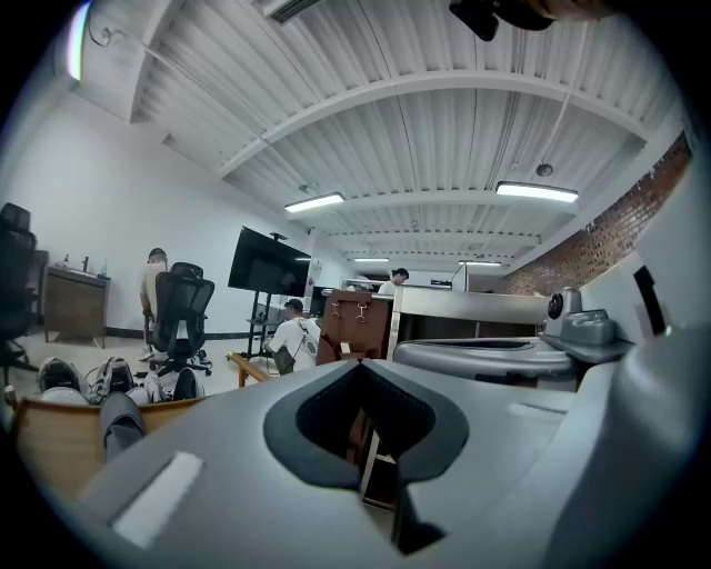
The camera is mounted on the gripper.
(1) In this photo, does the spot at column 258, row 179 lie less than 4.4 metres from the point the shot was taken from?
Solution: Yes.
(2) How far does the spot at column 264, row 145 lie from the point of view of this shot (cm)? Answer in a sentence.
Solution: The range from the camera to the spot at column 264, row 145 is 157.0 centimetres.
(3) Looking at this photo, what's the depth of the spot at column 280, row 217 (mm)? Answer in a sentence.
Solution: The spot at column 280, row 217 sits 3463 millimetres from the camera.
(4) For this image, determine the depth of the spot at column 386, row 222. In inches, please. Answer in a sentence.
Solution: Relative to the camera, the spot at column 386, row 222 sits at a depth of 143.1 inches.
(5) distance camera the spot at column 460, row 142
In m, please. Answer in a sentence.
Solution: Along the camera's viewing axis, the spot at column 460, row 142 is 1.402 metres out.
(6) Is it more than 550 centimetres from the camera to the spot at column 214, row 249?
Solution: No.
